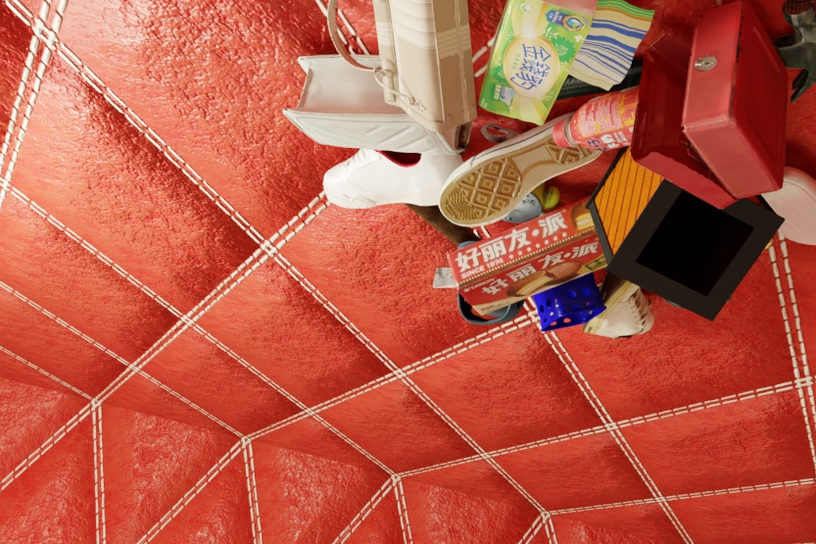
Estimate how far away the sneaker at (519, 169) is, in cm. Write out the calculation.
Opposite edges: (439, 201), (571, 117)
Physical size across the view: about 19.7 cm
Apparent size = sqrt((571 - 439)^2 + (201 - 117)^2) = 156 px
Focal length: about 900 px
Distance = focal length * physical size / apparent size = 900 * 19.7 / 156 = 113.7 cm
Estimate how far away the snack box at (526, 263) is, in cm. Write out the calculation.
Opposite edges: (457, 288), (596, 232)
Physical size across the view: about 20.8 cm
Apparent size = sqrt((596 - 457)^2 + (288 - 232)^2) = 150 px
Distance = focal length * physical size / apparent size = 900 * 20.8 / 150 = 124.8 cm
